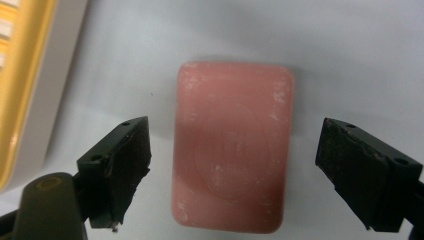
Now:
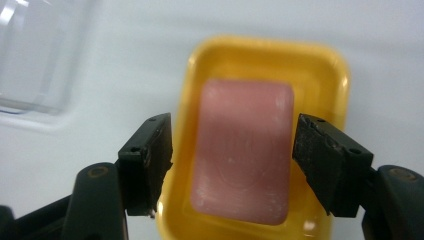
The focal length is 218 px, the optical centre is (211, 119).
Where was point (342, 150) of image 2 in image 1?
on the gripper
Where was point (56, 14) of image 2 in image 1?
out of view
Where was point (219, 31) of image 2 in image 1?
out of view
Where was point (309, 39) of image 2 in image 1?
out of view
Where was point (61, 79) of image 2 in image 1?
out of view
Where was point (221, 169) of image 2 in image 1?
moved
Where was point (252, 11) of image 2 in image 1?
out of view
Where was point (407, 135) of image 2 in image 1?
[175, 68]
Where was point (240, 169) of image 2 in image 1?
moved
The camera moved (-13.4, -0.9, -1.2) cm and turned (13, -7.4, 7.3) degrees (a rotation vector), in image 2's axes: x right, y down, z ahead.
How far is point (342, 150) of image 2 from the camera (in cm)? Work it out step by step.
Match in image 1: it moves with the camera, so can't triangulate
Depth ≈ 6.8 cm
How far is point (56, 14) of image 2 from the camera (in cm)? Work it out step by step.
Match in image 1: out of view, so can't triangulate
Depth ≈ 20.4 cm
